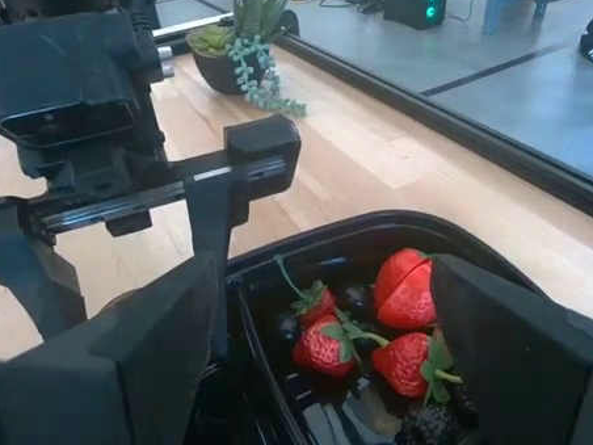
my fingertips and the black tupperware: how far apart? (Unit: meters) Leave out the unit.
0.144

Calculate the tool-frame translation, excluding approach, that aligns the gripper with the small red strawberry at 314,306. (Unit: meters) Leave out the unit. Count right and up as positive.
(0.005, -0.088)

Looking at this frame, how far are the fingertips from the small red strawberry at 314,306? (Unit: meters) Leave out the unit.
0.148

